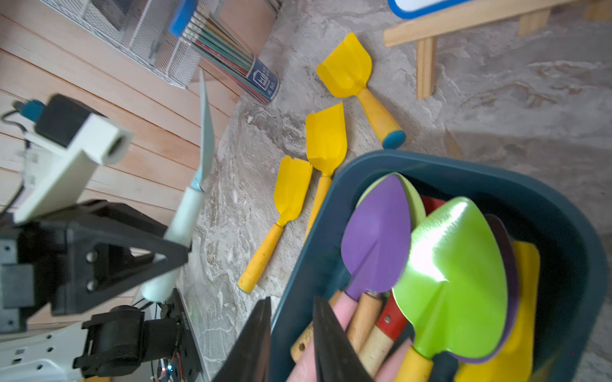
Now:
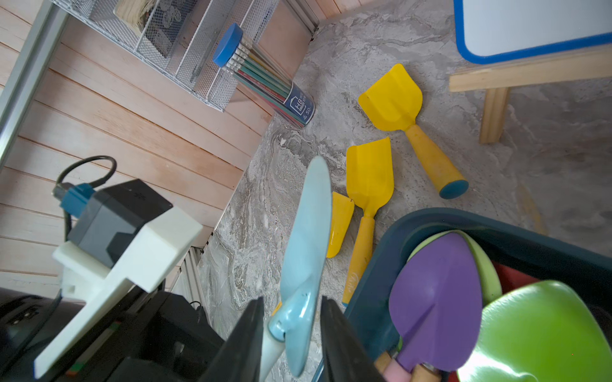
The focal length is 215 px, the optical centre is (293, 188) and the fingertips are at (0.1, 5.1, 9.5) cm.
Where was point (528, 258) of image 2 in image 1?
[453, 191]
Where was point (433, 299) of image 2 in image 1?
[376, 237]
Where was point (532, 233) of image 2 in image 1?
[451, 160]
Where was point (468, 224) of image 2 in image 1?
[402, 165]
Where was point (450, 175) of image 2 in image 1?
[390, 127]
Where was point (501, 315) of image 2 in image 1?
[424, 232]
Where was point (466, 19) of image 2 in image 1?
out of view
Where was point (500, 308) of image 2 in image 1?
[423, 227]
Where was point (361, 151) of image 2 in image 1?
[319, 117]
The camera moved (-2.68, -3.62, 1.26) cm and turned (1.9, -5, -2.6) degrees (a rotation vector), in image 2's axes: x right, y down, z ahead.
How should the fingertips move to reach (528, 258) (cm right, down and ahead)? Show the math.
Same point in image 1: (453, 191)
Lens distortion: small
With the camera's turn undone = (453, 191) rotated by (-1.9, 5, 2.6) degrees = (484, 207)
Shift in y = 207 - 258 = -51 px
Pixels from centre = 207 - 188 = 19 px
Depth = (focal length * move down - pixels from centre * move ahead) / shift = (215 * (-3.62) - 19 * 1.26) / (-51) = (-778.3 - 23.94) / (-51) = -802.24 / (-51) = 15.7 cm
Right of the camera ≈ 17.3 cm
Down from the camera ≈ 4.8 cm
From the fingertips = (right, down, depth) - fingertips = (17.3, 4.8, 15.7) - (0.1, 5.1, 9.5) = (17.2, -0.3, 6.2) cm
Between the fingers? no
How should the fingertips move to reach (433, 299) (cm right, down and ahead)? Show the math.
Same point in image 1: (376, 237)
Lens distortion: small
With the camera's turn undone = (376, 237) rotated by (-1.9, 5, 2.6) degrees = (397, 251)
Shift in y = 251 - 299 = -48 px
Pixels from centre = 251 - 188 = 63 px
Depth = (focal length * move down - pixels from centre * move ahead) / shift = (215 * (-3.62) - 63 * 1.26) / (-48) = (-778.3 - 79.38) / (-48) = -857.68 / (-48) = 17.9 cm
Right of the camera ≈ 11.7 cm
Down from the camera ≈ 8.7 cm
From the fingertips = (right, down, depth) - fingertips = (11.7, 8.7, 17.9) - (0.1, 5.1, 9.5) = (11.6, 3.6, 8.4) cm
Between the fingers? no
